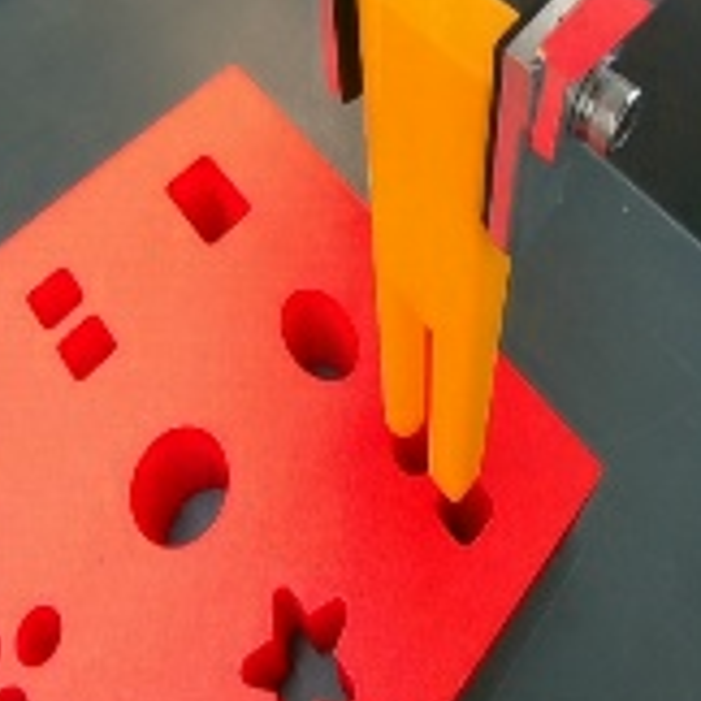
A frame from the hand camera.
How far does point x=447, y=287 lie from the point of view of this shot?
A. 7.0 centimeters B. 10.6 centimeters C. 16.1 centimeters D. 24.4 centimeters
C
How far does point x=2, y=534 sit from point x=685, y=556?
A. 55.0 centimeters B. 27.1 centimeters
B
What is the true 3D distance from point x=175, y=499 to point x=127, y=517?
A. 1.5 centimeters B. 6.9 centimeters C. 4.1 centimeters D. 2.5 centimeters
C
